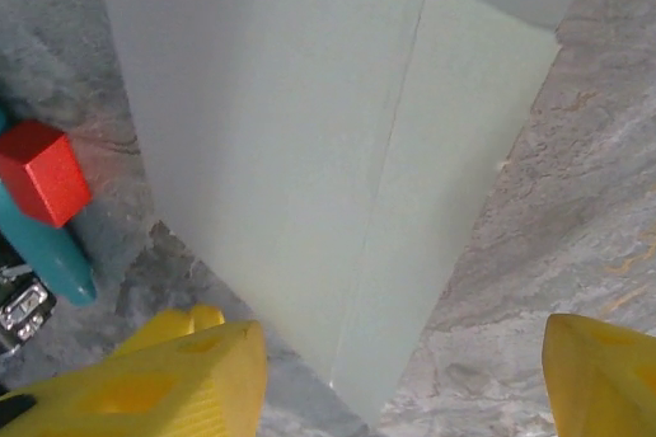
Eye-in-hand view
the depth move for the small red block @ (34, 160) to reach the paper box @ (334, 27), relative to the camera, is closer
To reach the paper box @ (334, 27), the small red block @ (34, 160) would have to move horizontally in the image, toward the right.
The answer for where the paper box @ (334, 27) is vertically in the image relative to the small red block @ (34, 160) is up.
